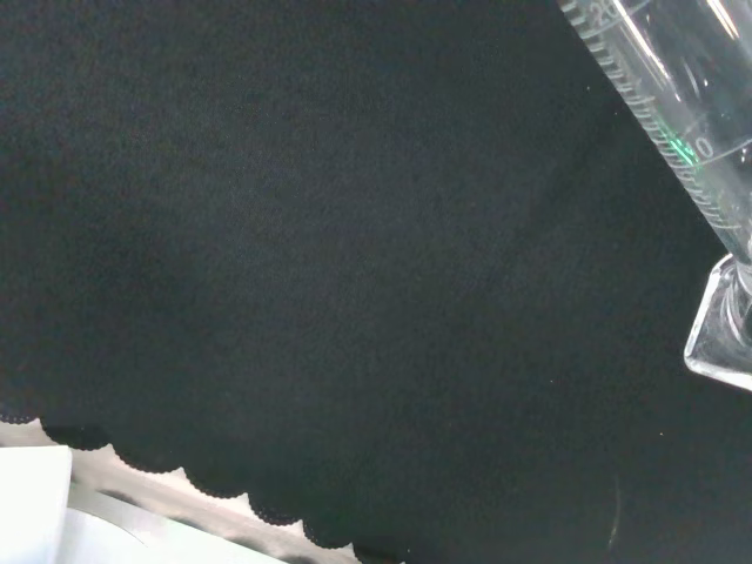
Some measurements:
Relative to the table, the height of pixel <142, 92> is 0.00 m.
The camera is 0.30 m above the table.
